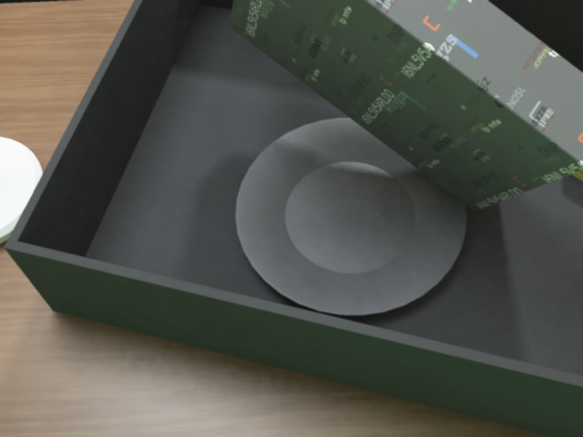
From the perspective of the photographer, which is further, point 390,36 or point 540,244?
point 540,244

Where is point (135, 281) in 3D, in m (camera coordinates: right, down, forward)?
(-0.115, 0.046, 0.544)

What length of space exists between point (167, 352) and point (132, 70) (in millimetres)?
267

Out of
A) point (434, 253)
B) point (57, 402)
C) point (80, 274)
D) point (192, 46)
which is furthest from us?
point (192, 46)

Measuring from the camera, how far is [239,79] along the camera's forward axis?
787 millimetres

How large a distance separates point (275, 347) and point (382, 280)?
0.124 metres

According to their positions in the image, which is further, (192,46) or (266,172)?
(192,46)

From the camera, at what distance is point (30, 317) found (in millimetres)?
657

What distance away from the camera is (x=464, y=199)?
2.201ft

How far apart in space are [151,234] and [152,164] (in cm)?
7.9

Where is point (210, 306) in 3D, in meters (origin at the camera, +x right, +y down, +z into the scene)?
(-0.060, 0.065, 0.546)

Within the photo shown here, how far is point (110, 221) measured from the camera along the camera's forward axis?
2.304ft

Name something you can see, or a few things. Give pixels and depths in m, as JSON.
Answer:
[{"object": "plate", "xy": [346, 221], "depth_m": 0.689}]

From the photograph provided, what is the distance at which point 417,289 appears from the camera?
2.100 feet

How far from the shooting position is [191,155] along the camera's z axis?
0.738 meters

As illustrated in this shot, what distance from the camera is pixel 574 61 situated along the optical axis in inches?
30.30

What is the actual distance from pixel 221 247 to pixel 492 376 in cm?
27.8

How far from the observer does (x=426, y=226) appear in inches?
26.74
